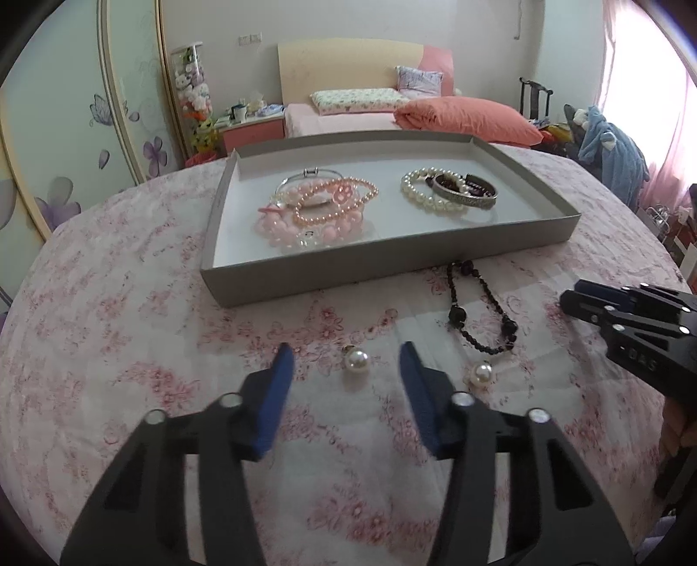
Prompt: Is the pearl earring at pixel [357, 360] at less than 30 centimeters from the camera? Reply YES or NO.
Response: YES

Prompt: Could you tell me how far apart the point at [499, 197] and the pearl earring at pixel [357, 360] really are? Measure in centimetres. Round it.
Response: 24

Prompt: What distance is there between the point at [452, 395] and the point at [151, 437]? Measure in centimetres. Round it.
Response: 9

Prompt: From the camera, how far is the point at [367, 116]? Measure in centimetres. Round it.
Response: 143

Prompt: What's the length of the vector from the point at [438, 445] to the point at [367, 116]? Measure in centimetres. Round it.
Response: 176

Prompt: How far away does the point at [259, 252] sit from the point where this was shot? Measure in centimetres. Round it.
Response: 19

